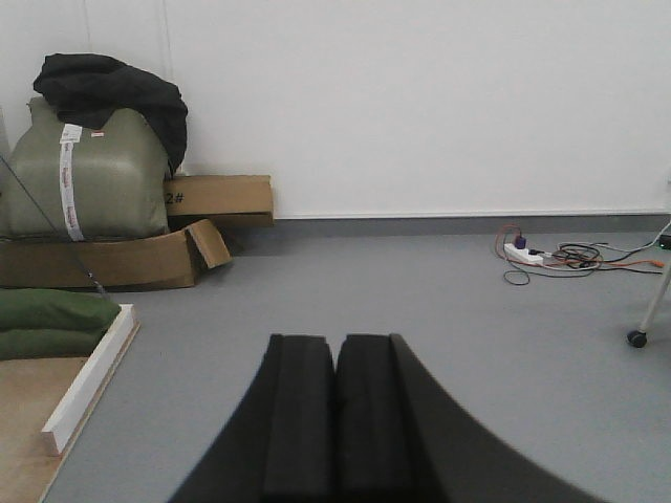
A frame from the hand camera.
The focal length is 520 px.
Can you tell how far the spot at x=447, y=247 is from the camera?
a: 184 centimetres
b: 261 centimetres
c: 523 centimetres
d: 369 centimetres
b

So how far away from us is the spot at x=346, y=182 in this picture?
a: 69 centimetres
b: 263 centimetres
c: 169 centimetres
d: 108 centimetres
b

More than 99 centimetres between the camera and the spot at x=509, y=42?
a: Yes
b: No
a

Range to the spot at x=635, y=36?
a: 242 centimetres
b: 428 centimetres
a

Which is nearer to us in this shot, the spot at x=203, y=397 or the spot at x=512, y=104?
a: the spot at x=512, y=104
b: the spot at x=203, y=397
b

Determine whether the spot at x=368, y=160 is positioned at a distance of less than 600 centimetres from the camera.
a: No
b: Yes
b

